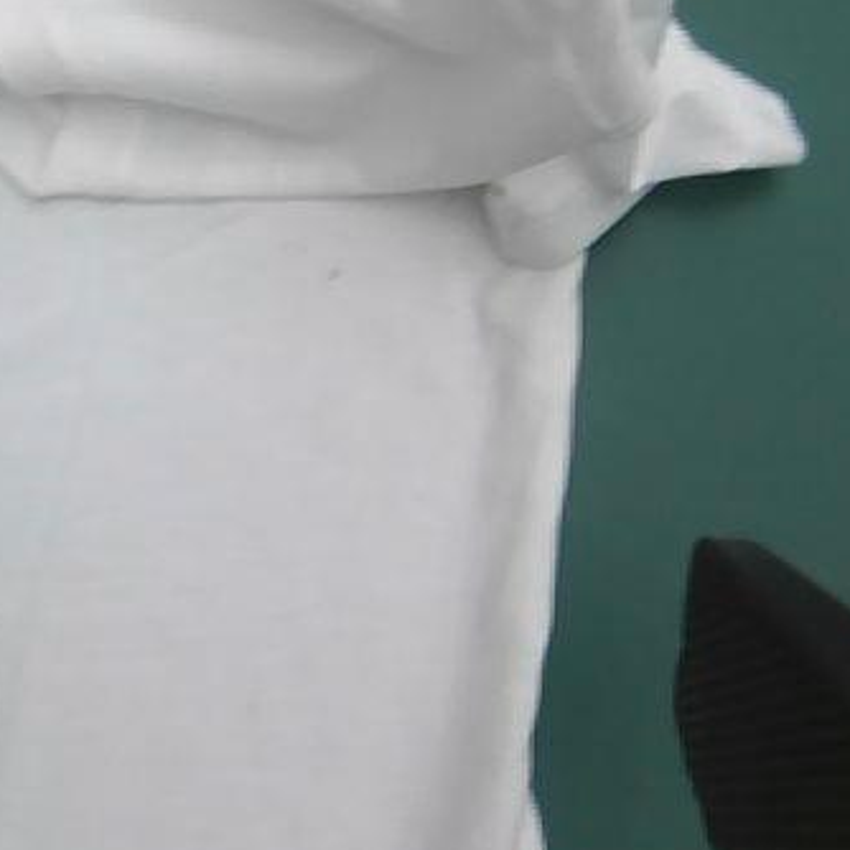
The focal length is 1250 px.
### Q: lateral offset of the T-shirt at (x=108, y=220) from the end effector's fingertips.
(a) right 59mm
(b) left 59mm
(b) left 59mm

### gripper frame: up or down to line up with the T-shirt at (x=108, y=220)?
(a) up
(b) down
(b) down

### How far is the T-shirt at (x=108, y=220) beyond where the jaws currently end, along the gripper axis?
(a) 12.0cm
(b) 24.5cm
(b) 24.5cm

